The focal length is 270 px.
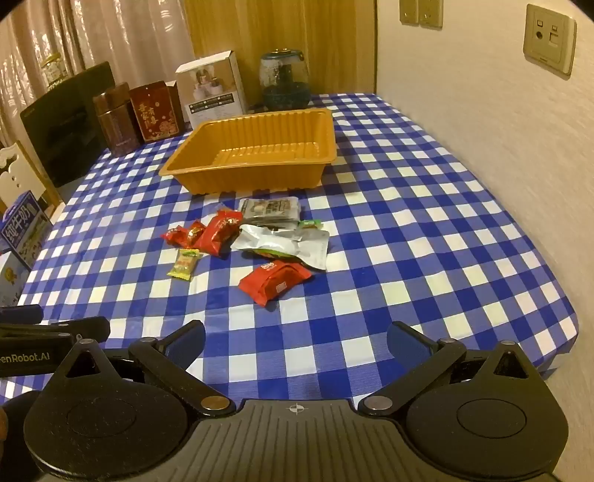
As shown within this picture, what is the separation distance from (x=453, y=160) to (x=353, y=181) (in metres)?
0.22

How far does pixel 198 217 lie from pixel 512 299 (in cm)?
45.1

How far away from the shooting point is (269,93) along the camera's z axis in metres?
0.60

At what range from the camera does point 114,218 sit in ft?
1.42

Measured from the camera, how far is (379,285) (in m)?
0.29

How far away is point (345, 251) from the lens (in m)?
0.33

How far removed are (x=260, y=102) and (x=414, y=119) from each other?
0.43 meters

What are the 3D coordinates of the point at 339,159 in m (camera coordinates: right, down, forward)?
(0.077, -0.175, 0.473)

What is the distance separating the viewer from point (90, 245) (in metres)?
0.39

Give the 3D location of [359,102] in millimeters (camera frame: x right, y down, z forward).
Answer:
(175, -426, 671)

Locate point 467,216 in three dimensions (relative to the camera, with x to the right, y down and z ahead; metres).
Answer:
(0.252, -0.059, 0.351)

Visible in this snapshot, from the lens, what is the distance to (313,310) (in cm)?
28.2

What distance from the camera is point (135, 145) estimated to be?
62.3 centimetres

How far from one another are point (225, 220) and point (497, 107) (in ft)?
1.48

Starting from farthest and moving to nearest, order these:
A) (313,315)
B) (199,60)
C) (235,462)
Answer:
1. (199,60)
2. (313,315)
3. (235,462)

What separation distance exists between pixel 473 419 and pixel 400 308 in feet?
0.78

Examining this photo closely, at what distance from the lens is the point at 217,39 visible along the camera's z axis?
1.783 ft

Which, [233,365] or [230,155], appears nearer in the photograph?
[233,365]

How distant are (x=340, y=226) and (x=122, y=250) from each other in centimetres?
33.1

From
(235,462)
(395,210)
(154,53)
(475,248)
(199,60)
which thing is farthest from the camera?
(154,53)

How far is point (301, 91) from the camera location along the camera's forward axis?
1.977 feet

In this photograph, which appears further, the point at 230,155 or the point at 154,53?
the point at 154,53

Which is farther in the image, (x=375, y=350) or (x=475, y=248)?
(x=475, y=248)
